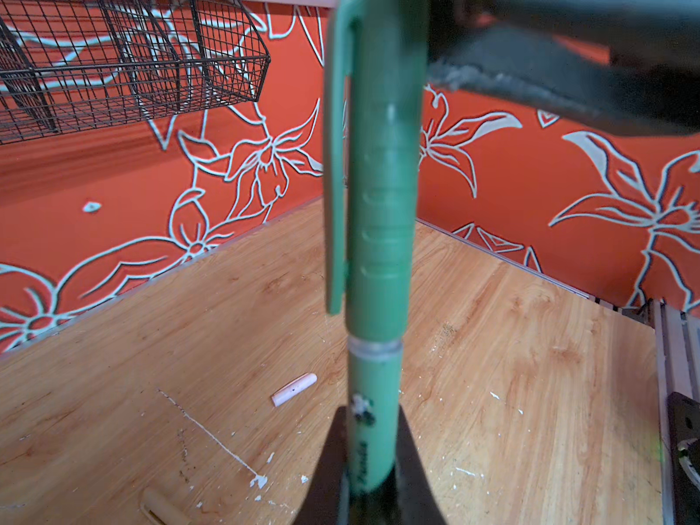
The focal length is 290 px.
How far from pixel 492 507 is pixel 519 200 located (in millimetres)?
524

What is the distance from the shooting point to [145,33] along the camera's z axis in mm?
400

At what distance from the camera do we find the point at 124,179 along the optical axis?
46.0 centimetres

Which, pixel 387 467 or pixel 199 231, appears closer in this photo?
pixel 387 467

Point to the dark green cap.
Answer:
(383,159)

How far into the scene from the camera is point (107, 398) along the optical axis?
1.240ft

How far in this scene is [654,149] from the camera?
0.447m

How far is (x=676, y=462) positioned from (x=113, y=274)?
810 millimetres

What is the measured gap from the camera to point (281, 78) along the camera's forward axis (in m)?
0.584

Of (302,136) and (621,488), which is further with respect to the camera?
(302,136)

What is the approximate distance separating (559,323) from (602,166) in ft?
0.900

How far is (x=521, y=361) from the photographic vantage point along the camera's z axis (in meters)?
0.430

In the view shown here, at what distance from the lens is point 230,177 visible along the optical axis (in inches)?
23.26

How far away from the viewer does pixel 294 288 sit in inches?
20.68

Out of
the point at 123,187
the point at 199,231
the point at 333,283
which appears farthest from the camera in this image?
the point at 199,231

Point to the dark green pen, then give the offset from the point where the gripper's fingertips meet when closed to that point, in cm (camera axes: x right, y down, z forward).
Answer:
(374, 409), offset (0.1, -2.0, -3.4)

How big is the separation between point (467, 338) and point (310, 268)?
298 mm

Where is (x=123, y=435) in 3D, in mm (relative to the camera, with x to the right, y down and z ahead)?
(-252, 181, 348)

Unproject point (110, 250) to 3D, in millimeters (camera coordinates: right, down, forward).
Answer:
(-379, -18, 487)
